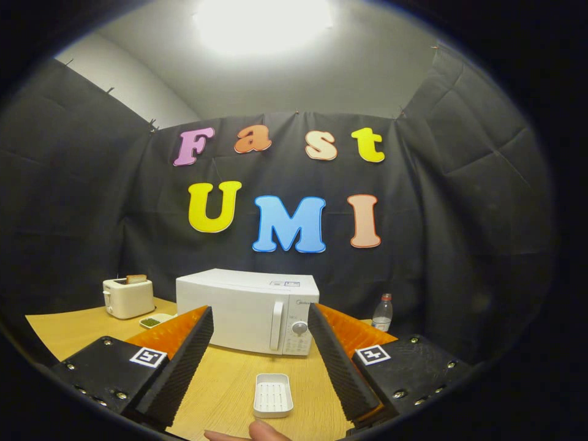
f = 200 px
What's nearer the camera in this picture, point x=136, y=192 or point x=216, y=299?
Point x=216, y=299 is closest.
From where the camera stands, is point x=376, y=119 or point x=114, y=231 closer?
Point x=114, y=231, it seems.
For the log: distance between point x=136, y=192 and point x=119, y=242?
I get 39.3 centimeters.
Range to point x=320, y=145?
About 109.6 centimeters from the camera.
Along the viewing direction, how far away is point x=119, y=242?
Point x=119, y=242 sits about 86.6 centimeters away.
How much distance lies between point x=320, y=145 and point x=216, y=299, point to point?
Straight line: 104.1 centimeters.
